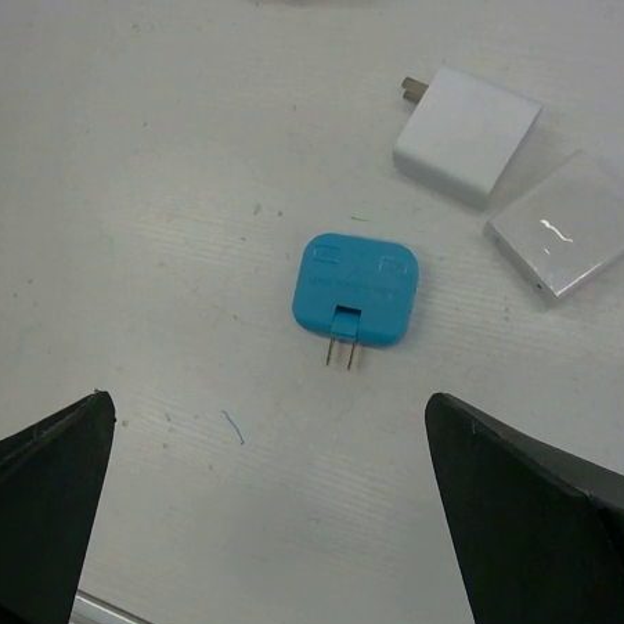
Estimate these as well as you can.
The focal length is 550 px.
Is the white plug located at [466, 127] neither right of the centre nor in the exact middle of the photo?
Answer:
no
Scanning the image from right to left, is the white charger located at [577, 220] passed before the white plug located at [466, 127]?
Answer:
yes
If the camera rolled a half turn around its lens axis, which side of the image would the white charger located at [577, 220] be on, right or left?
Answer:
left
